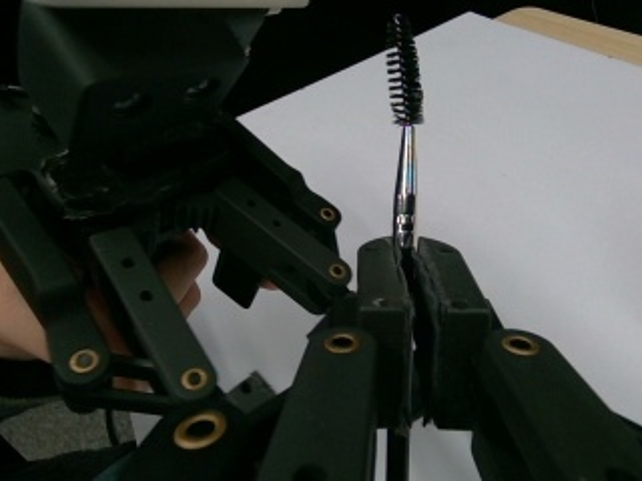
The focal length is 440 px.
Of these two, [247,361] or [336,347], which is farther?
[247,361]

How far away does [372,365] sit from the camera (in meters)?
0.062

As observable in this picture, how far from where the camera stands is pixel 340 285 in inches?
5.40

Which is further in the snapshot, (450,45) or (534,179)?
(450,45)

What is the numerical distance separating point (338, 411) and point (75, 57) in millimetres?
99

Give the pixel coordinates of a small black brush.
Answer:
[402, 69]

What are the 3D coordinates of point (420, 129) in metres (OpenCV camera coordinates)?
(0.091, -0.102, 0.392)

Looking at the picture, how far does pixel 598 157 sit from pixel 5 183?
13.98 inches

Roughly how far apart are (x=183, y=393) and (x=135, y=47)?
0.086m

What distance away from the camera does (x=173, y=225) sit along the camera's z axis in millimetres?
147

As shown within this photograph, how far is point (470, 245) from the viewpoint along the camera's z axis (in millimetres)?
289

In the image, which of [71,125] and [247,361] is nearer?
[71,125]

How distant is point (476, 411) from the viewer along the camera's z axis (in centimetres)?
6.9

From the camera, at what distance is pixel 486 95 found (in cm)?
40.6

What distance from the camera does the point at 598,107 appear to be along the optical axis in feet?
1.160

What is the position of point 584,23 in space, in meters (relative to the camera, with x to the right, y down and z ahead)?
(0.322, -0.266, 0.501)

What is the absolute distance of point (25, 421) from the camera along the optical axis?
1.094 metres

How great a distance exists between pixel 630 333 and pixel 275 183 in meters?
0.206
